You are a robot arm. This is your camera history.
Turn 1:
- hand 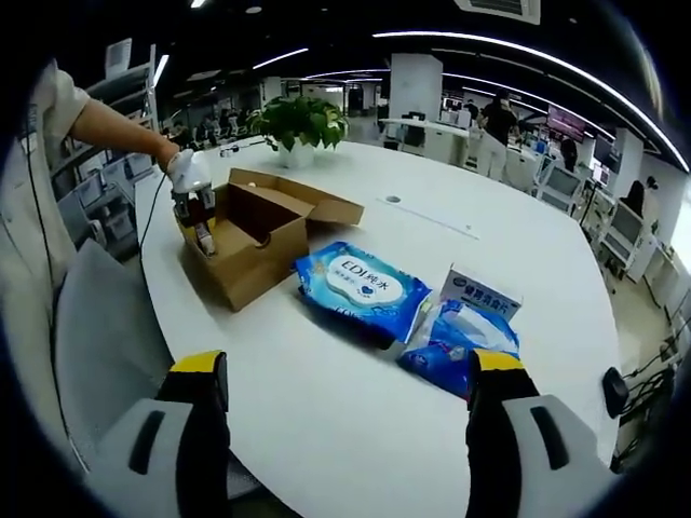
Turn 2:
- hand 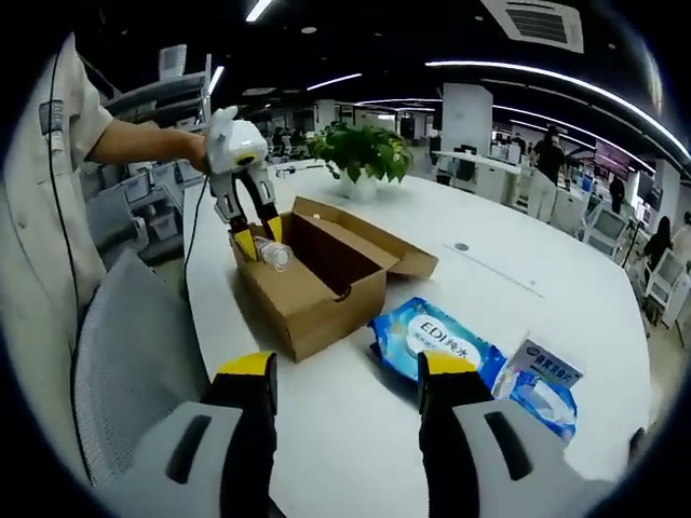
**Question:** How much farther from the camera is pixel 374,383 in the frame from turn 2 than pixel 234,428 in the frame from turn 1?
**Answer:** 7.9 centimeters

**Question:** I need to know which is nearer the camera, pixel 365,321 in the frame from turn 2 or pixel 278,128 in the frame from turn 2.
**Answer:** pixel 365,321 in the frame from turn 2

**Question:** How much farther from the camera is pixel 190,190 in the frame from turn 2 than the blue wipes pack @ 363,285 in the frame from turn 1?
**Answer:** 98.1 centimeters

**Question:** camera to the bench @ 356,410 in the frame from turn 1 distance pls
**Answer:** 20.1 centimeters

